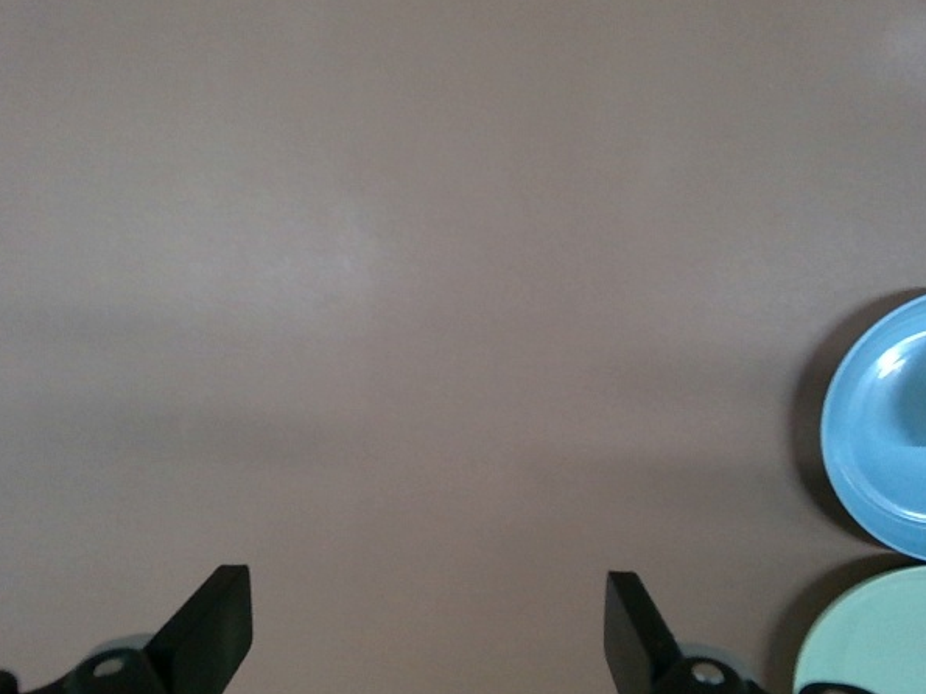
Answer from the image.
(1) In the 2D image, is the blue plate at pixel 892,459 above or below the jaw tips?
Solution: Above.
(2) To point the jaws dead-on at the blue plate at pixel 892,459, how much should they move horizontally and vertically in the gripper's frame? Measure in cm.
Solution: 31.6 centimeters right / 2.4 centimeters down.
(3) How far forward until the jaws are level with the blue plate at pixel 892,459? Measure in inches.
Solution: 10.4 inches.
